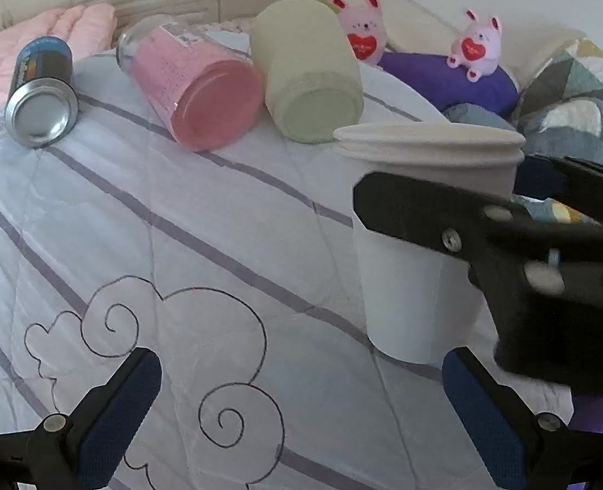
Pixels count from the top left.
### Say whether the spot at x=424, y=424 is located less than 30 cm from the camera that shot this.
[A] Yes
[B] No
A

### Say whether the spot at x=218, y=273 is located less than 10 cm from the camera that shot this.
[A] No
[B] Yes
A

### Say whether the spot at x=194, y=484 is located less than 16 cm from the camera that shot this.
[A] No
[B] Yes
B

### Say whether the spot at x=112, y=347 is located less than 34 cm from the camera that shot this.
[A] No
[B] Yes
B

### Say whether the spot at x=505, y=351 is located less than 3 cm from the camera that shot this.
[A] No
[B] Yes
A

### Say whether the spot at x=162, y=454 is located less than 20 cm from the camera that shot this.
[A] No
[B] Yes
B

